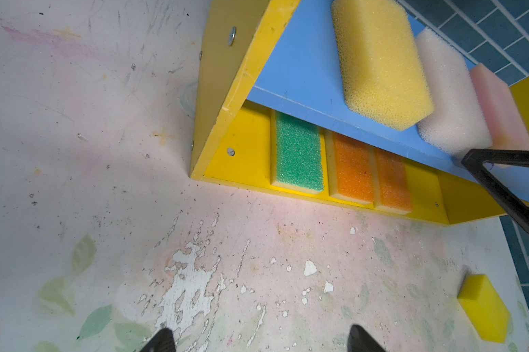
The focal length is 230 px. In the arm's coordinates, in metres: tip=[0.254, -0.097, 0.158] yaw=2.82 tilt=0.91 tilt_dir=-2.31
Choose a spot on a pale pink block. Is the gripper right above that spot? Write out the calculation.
Pale pink block: at (508, 129)
Where the gripper would land: (183, 311)
Error right in the image ≈ 0.281 m
Error up in the image ≈ 0.164 m
Image right, in the arm's axes = (cos(yaw), sin(yaw)) = (cos(2.82), sin(2.82)) = (-0.949, 0.316)
Image up, in the arm's axes = (-sin(yaw), cos(yaw)) = (-0.316, -0.949)
Move = error right · image right + error up · image up = 0.281 · (-0.949, 0.316) + 0.164 · (-0.316, -0.949) = (-0.318, -0.067) m
Target = tip + move = (0.254, -0.097) + (-0.318, -0.067) = (-0.064, -0.164) m
Length of the move = √((-0.318)² + (-0.067)²) = 0.325 m
Lined up (within 0.02 m)? 0.325 ≥ 0.02, so no
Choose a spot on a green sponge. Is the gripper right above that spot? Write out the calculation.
Green sponge: at (296, 163)
Where the gripper would land: (183, 311)
Error right in the image ≈ 0.114 m
Error up in the image ≈ 0.156 m
Image right, in the arm's axes = (cos(yaw), sin(yaw)) = (cos(2.82), sin(2.82)) = (-0.949, 0.316)
Image up, in the arm's axes = (-sin(yaw), cos(yaw)) = (-0.316, -0.949)
Move = error right · image right + error up · image up = 0.114 · (-0.949, 0.316) + 0.156 · (-0.316, -0.949) = (-0.157, -0.112) m
Target = tip + move = (0.254, -0.097) + (-0.157, -0.112) = (0.097, -0.209) m
Length of the move = √((-0.157)² + (-0.112)²) = 0.193 m
Lined up (within 0.02 m)? 0.193 ≥ 0.02, so no
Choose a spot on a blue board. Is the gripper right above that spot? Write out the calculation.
Blue board: at (298, 86)
Where the gripper would land: (183, 311)
Error right in the image ≈ 0.034 m
Error up in the image ≈ 0.140 m
Image right, in the arm's axes = (cos(yaw), sin(yaw)) = (cos(2.82), sin(2.82)) = (-0.949, 0.316)
Image up, in the arm's axes = (-sin(yaw), cos(yaw)) = (-0.316, -0.949)
Move = error right · image right + error up · image up = 0.034 · (-0.949, 0.316) + 0.140 · (-0.316, -0.949) = (-0.077, -0.122) m
Target = tip + move = (0.254, -0.097) + (-0.077, -0.122) = (0.177, -0.219) m
Length of the move = √((-0.077)² + (-0.122)²) = 0.144 m
Lined up (within 0.02 m)? 0.144 ≥ 0.02, so no
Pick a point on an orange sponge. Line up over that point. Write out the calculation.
Orange sponge: at (348, 153)
Where the gripper would land: (183, 311)
Error right in the image ≈ 0.209 m
Error up in the image ≈ 0.193 m
Image right, in the arm's axes = (cos(yaw), sin(yaw)) = (cos(2.82), sin(2.82)) = (-0.949, 0.316)
Image up, in the arm's axes = (-sin(yaw), cos(yaw)) = (-0.316, -0.949)
Move = error right · image right + error up · image up = 0.209 · (-0.949, 0.316) + 0.193 · (-0.316, -0.949) = (-0.259, -0.117) m
Target = tip + move = (0.254, -0.097) + (-0.259, -0.117) = (-0.005, -0.214) m
Length of the move = √((-0.259)² + (-0.117)²) = 0.284 m
Lined up already (within 0.02 m)? 0.284 ≥ 0.02, so no
